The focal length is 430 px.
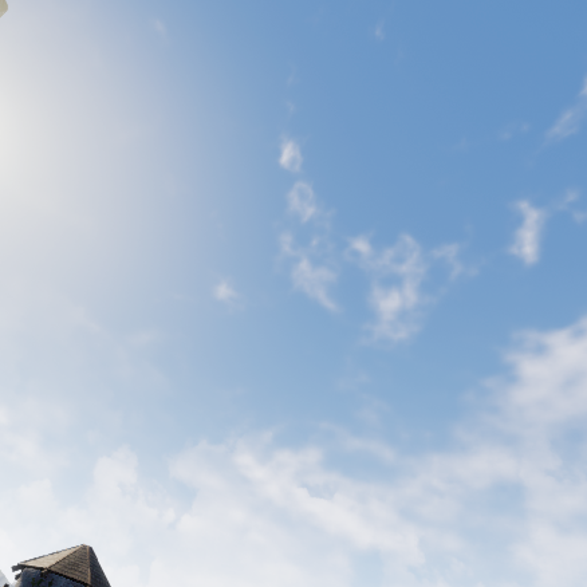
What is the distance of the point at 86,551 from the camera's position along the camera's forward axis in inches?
934

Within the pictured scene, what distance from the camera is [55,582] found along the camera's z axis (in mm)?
20667

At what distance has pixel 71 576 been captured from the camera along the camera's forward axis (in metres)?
20.9

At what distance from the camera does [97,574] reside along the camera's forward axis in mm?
22651

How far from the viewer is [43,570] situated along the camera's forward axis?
2085cm

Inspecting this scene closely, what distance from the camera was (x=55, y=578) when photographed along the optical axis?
68.2ft
